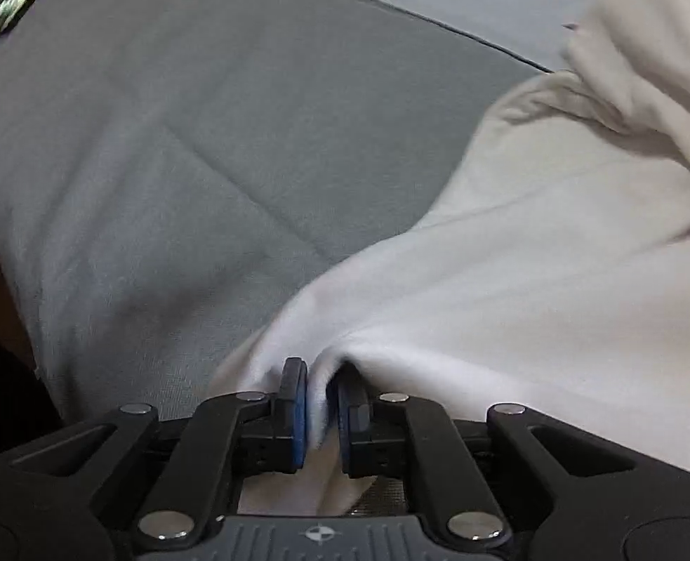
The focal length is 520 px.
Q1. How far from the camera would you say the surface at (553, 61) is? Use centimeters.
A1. about 36.4 centimeters

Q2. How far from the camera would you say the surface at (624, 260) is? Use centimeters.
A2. about 19.2 centimeters

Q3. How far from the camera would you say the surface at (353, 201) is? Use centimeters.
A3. about 31.5 centimeters

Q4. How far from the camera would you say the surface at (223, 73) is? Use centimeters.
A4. about 42.4 centimeters

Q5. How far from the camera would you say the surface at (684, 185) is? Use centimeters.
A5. about 20.2 centimeters

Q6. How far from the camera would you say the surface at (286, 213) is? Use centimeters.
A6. about 31.4 centimeters

